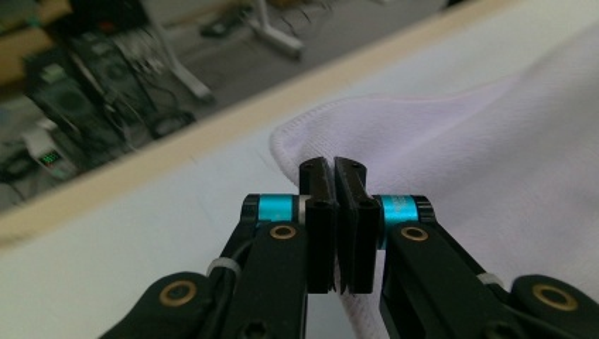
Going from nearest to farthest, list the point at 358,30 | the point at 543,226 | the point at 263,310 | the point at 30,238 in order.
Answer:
the point at 263,310, the point at 543,226, the point at 30,238, the point at 358,30

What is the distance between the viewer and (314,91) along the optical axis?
40.0 centimetres

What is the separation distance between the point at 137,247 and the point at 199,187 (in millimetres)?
76

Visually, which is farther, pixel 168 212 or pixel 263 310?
pixel 168 212

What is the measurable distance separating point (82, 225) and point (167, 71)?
172.2 centimetres

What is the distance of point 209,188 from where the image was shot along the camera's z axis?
0.299 meters

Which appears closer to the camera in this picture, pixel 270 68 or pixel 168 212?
pixel 168 212

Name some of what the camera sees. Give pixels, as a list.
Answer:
- towel [452,149]

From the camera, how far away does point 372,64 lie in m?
0.427

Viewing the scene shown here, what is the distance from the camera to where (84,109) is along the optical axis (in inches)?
50.07

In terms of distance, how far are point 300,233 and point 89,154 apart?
158.5 centimetres

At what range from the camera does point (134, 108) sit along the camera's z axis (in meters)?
1.422

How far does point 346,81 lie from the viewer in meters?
0.405

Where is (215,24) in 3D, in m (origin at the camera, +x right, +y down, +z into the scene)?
(-0.611, -1.051, 2.213)

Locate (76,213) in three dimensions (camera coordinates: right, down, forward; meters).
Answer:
(-0.224, 0.045, 0.306)

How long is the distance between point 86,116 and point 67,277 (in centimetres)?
129.2

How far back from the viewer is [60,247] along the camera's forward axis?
275mm

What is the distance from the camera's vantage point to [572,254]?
20.0 centimetres
